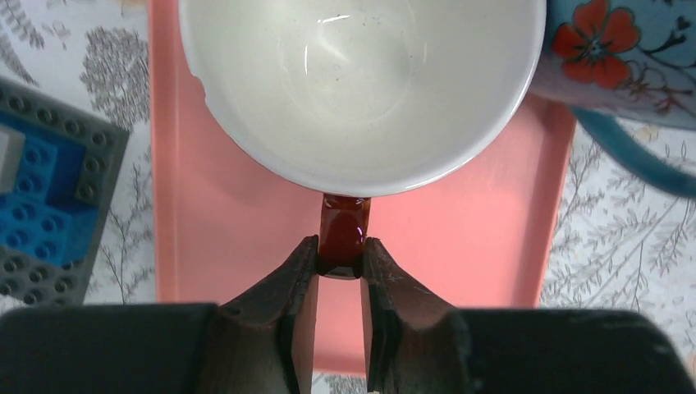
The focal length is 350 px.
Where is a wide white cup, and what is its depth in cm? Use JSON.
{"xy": [362, 91], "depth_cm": 14.2}
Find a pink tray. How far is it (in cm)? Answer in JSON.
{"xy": [222, 222], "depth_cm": 21.0}
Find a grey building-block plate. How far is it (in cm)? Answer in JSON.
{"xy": [89, 176], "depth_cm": 20.0}
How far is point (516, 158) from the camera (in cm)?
19.2
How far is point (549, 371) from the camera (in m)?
0.03
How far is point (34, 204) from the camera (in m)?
0.18
